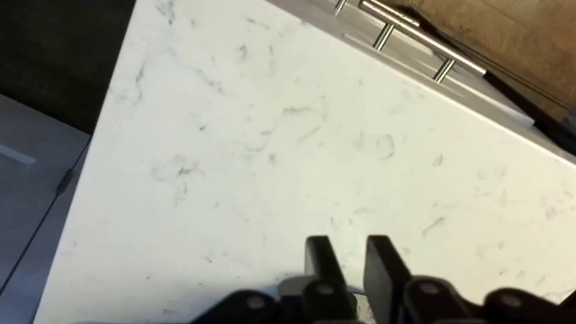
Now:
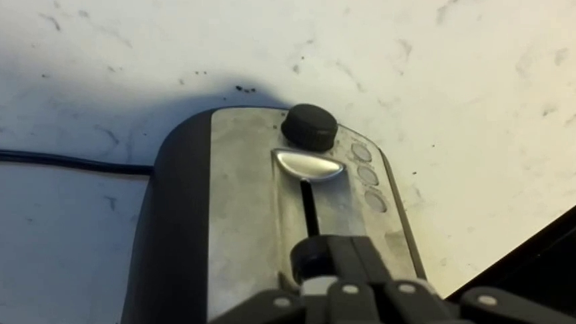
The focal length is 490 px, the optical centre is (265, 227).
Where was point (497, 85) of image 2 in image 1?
[466, 262]
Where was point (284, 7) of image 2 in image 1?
[334, 239]
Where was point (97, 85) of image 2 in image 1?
[229, 285]
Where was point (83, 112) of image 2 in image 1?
[220, 299]
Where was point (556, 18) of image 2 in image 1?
[492, 228]
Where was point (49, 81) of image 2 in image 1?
[202, 286]
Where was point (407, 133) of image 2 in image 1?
hidden
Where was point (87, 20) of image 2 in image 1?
[226, 256]
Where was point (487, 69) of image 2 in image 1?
[458, 255]
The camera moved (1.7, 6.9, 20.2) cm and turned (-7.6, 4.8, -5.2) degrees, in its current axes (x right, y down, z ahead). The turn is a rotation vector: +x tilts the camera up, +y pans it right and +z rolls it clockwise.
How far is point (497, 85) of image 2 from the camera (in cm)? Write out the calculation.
In image 1: (466, 262)
Lens distortion: small
With the camera's turn undone = (466, 262) rotated by (7.6, -4.8, 5.2) degrees = (418, 213)
Parallax in y = 213 − 85 = 128 px
Pixels from centre = 213 − 227 = -14 px
Depth = (focal length × move down − pixels from centre × move ahead) ÷ parallax = (490 × 6.9 − (-14) × 20.2) ÷ 128 = (3381 − (-282.8)) ÷ 128 = 3663.8 ÷ 128 = 28.6 cm
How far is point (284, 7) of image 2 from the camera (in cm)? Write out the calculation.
In image 1: (334, 239)
Lens distortion: small
With the camera's turn undone = (334, 239) rotated by (7.6, -4.8, 5.2) degrees = (294, 178)
Parallax in y = 178 − 7 = 171 px
Pixels from centre = 178 − 227 = -49 px
Depth = (focal length × move down − pixels from centre × move ahead) ÷ parallax = (490 × 6.9 − (-49) × 20.2) ÷ 171 = (3381 − (-989.8)) ÷ 171 = 4370.8 ÷ 171 = 25.6 cm
